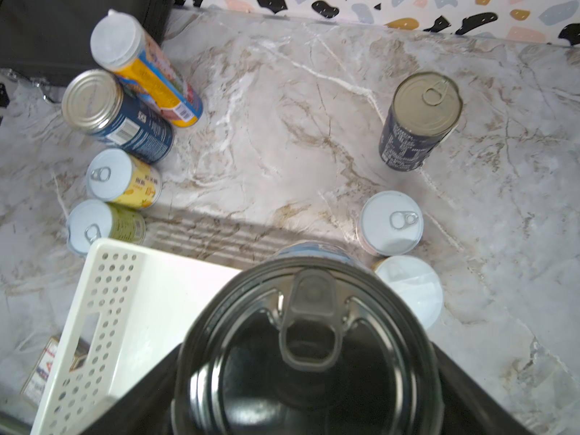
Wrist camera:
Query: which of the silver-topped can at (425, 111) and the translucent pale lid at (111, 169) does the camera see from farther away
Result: The translucent pale lid is the more distant one.
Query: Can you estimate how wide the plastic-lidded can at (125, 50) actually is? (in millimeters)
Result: I'd put it at 62 millimeters.
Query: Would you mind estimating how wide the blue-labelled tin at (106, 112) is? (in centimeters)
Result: 7.3 centimeters, roughly.
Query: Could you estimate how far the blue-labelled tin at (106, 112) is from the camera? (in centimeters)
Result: Roughly 31.6 centimeters from the viewpoint.
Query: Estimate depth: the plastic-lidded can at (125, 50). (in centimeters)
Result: 28.8 centimeters or so.
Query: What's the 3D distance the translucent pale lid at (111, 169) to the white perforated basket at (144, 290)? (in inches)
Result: They're about 6.9 inches apart.
